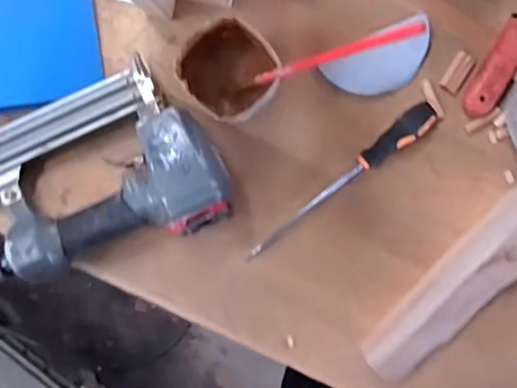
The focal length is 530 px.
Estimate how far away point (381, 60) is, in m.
0.520
